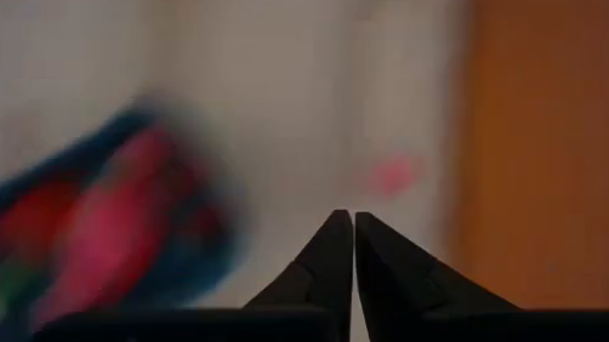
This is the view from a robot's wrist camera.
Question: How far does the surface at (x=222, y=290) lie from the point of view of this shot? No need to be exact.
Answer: 10 inches

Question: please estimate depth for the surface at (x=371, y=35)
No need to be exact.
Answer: 10 inches

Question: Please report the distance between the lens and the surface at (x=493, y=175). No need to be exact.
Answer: 10 inches

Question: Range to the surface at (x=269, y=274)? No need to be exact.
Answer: 10 inches

